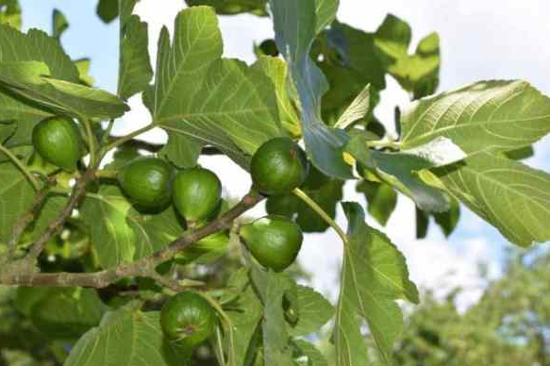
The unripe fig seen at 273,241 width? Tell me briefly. The unripe fig seen at 273,241 measures 3.5 cm across.
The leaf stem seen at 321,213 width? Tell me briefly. The leaf stem seen at 321,213 measures 0.4 cm across.
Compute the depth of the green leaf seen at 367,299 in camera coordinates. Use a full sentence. Relative to the camera, the green leaf seen at 367,299 sits at a depth of 77.4 cm.
